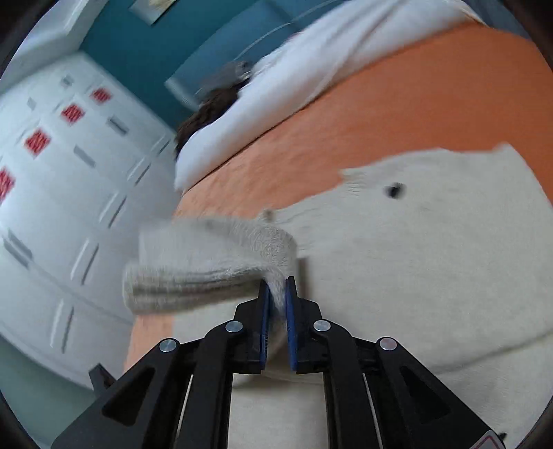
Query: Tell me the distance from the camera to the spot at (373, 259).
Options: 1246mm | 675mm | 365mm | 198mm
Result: 198mm
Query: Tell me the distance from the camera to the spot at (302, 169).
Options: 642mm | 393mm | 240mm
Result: 393mm
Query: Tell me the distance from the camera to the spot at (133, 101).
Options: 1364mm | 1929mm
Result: 1364mm
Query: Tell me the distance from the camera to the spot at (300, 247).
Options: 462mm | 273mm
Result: 273mm
